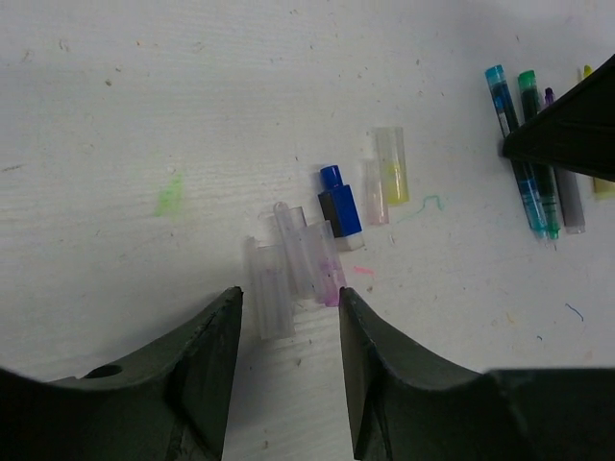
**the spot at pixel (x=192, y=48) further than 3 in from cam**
yes

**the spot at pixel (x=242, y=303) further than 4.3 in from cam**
yes

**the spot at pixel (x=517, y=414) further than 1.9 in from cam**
no

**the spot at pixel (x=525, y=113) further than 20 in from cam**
no

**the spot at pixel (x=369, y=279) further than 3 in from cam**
yes

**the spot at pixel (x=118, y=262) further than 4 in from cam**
yes

